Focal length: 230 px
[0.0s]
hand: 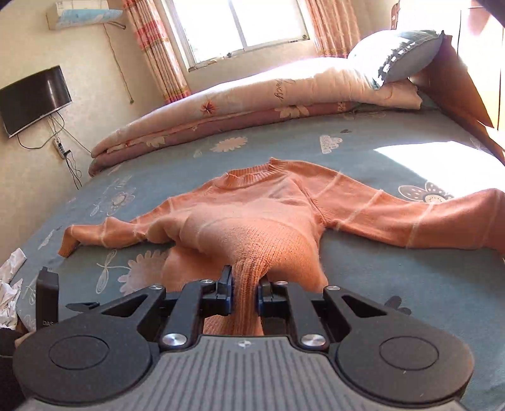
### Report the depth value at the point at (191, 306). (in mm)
76 mm

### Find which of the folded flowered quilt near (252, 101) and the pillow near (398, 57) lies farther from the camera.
the folded flowered quilt

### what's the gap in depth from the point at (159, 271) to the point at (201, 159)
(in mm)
401 mm

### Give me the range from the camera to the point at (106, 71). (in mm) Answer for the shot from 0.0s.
1920 mm

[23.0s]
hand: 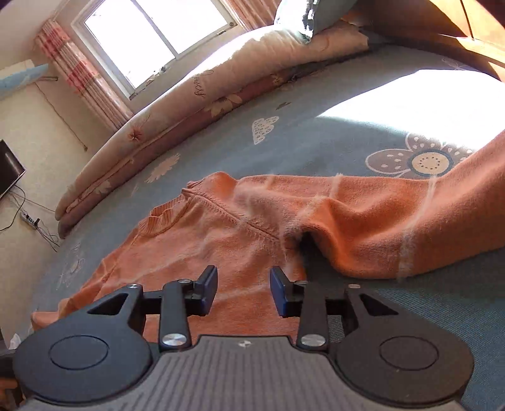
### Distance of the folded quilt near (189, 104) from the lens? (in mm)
736 mm

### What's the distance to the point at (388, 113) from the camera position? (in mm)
294 mm

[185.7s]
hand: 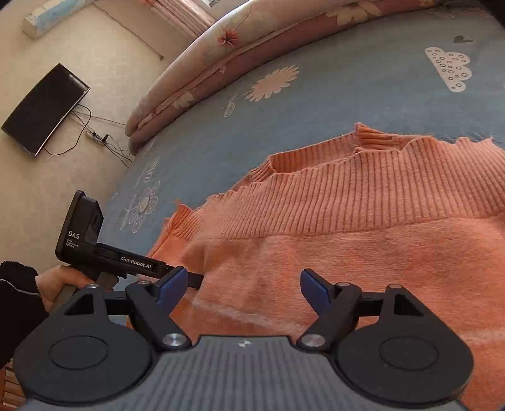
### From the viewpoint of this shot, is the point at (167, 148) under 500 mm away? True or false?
false

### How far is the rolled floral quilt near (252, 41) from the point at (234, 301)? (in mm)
673 mm

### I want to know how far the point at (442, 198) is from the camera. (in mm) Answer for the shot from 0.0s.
334 mm

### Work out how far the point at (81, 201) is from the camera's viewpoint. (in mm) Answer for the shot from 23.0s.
1087 mm

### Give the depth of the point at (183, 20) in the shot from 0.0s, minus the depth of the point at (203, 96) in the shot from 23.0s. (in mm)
1243 mm

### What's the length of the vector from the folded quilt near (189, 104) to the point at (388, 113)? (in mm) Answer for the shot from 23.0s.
647 mm

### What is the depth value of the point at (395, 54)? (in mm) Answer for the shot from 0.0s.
565 mm

